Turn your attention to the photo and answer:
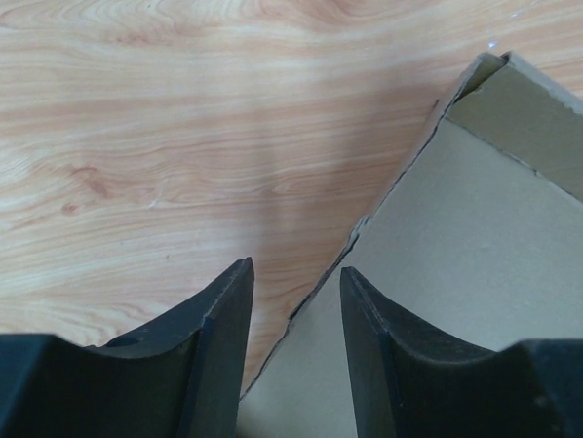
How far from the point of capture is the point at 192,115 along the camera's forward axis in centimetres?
20.4

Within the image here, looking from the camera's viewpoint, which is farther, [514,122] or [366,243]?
[366,243]

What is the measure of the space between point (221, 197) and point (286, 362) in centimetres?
9.6

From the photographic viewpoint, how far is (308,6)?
0.20m

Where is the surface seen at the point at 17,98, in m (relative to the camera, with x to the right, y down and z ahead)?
(-0.149, -0.066, 0.207)

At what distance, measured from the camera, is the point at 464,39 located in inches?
7.78

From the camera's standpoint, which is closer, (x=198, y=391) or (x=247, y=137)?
(x=198, y=391)

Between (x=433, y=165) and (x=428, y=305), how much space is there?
0.247 feet

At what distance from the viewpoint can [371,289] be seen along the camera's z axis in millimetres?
113

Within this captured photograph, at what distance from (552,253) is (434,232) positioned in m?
0.07

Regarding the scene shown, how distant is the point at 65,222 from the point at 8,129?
0.06 m

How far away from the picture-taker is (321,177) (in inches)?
7.99

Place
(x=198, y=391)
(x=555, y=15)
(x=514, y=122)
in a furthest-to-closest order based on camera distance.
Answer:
(x=555, y=15)
(x=514, y=122)
(x=198, y=391)

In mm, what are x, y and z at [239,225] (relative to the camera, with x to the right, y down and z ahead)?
(-28, 4, 206)

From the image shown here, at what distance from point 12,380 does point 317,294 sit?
179 millimetres

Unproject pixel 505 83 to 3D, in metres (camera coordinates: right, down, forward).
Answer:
(0.084, -0.053, 0.147)

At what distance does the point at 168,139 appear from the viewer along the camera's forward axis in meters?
0.20

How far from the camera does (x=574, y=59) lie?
0.20 metres

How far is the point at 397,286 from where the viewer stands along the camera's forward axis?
0.668 ft

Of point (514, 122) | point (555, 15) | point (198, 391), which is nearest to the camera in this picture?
point (198, 391)

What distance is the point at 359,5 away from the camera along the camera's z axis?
19.9cm

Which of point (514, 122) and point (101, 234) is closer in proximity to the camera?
point (514, 122)

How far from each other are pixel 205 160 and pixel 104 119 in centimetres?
5.9
